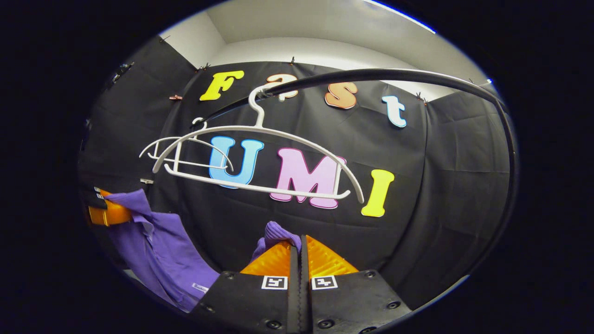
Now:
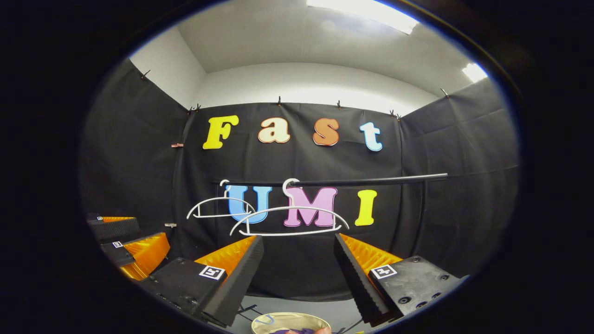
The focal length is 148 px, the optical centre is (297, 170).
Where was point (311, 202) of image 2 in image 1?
[310, 171]
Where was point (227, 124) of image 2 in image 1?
[231, 78]
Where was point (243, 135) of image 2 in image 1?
[245, 88]
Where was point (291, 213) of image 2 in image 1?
[281, 181]
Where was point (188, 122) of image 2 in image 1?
[193, 78]
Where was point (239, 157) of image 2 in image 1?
[235, 110]
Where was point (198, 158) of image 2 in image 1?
[192, 110]
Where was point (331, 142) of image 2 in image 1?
[346, 105]
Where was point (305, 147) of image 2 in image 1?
[313, 106]
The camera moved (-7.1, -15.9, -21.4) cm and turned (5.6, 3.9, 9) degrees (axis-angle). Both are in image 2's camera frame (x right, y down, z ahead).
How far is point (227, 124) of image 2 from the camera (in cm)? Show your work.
Same point in image 1: (231, 78)
Lens distortion: too large to triangulate
Estimated depth ≈ 101.1 cm
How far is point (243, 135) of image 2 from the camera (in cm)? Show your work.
Same point in image 1: (245, 88)
Lens distortion: too large to triangulate
Estimated depth ≈ 100.1 cm
